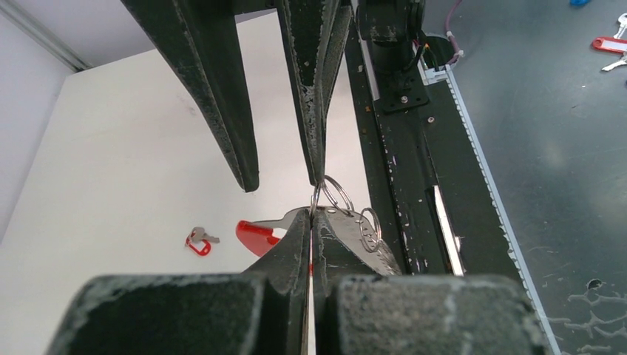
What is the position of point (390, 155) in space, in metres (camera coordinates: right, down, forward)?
(0.111, -0.034, 0.470)

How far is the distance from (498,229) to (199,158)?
47.9 cm

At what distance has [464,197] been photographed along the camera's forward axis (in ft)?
1.359

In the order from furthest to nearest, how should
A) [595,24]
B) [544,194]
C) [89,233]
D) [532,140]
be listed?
[89,233] → [595,24] → [532,140] → [544,194]

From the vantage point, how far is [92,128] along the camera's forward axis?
0.683 metres

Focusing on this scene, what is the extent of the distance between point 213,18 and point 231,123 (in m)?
0.034

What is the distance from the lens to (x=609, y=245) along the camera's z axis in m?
0.351

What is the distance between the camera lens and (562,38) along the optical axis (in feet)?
1.577

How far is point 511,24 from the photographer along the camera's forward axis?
1.698 feet

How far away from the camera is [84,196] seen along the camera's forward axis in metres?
0.600

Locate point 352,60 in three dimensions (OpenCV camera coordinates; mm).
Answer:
(68, -218, 584)

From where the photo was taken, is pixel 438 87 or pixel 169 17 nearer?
pixel 169 17

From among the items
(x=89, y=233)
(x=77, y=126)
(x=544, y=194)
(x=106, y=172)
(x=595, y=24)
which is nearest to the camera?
(x=544, y=194)

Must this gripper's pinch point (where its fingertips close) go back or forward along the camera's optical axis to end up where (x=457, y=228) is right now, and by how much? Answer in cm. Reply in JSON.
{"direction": "forward", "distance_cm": 25.0}

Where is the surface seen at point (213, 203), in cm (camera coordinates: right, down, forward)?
(-16.7, 4.0, 51.8)

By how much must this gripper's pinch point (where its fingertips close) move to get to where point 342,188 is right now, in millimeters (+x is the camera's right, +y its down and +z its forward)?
(42, -3, 322)

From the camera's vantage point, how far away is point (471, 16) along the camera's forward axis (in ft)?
1.796

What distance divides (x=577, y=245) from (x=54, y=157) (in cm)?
91.9

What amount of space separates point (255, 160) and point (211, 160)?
459 mm

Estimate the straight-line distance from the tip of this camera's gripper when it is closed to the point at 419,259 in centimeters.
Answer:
29.3

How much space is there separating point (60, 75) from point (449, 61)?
90.8 centimetres

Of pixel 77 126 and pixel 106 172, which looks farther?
pixel 77 126

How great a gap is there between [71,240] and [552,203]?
2.460 ft

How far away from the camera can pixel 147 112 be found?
0.661 metres

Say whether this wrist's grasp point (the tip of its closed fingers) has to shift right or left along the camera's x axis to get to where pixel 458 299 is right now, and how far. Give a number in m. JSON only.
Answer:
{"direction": "right", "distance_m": 0.016}

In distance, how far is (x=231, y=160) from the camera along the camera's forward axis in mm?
116
